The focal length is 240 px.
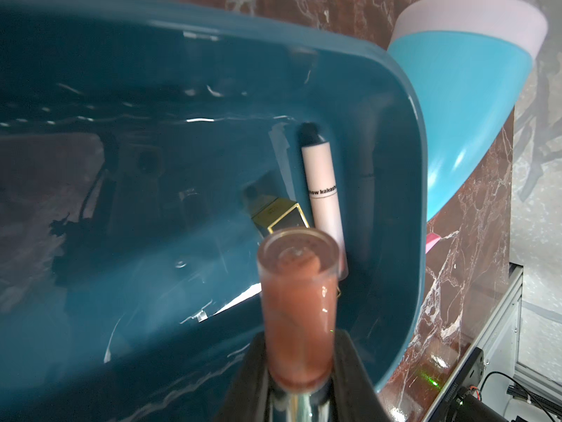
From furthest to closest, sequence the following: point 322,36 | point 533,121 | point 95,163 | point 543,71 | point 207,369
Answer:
point 533,121
point 543,71
point 207,369
point 95,163
point 322,36

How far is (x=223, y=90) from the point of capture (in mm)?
107

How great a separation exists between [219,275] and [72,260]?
6.4 centimetres

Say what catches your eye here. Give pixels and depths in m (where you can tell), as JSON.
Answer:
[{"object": "lipstick", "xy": [298, 292]}, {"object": "storage box", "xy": [416, 175], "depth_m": 0.123}]

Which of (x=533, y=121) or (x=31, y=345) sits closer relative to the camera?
(x=31, y=345)

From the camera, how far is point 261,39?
70 millimetres

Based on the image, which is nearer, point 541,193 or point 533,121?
point 533,121

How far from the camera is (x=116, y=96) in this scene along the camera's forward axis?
0.316 feet

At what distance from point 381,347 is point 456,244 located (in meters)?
0.234

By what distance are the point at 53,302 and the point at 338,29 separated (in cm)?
21.0

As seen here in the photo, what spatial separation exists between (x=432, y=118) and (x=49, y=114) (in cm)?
17.5

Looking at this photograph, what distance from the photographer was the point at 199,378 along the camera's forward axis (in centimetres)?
14.0

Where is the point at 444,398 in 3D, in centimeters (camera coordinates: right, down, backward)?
(25.1, 27.0, -34.0)

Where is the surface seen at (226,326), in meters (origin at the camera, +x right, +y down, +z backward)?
(-0.032, 0.065, -0.147)

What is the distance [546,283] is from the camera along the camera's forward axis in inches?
17.40

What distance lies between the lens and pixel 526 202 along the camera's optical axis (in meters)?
0.416

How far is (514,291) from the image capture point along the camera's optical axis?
459 millimetres

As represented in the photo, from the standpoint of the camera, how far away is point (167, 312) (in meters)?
0.130
